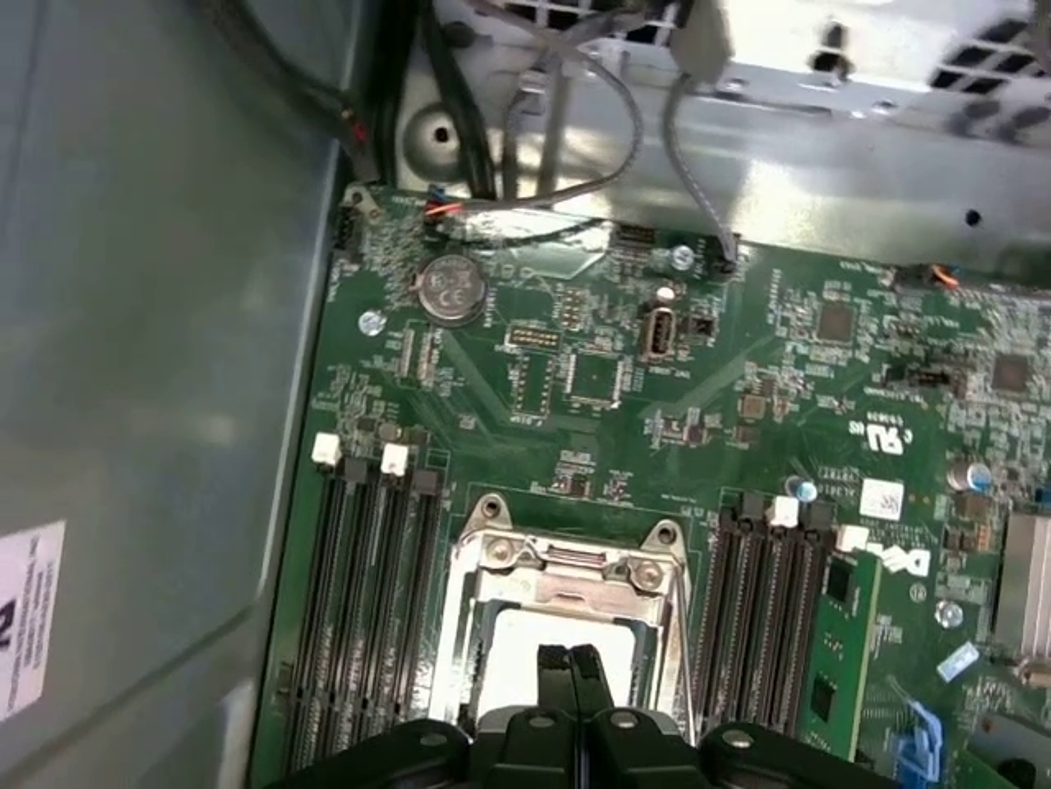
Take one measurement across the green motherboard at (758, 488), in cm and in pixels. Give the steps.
Real span ≈ 23.7 cm
Endpoints: (294, 487), (1039, 490)
Span in the image = √((1039 - 294)² + (490 - 487)²) = 745 px
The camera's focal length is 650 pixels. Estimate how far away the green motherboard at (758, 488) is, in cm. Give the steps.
Depth = focal length · real span / span in the image = 650 · 23.7 / 745 = 20.7 cm
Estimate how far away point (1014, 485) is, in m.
0.20
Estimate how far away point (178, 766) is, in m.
0.17
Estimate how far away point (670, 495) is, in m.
0.20
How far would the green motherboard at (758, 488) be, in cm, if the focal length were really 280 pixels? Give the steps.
Depth = focal length · real span / span in the image = 280 · 23.7 / 745 = 8.9 cm
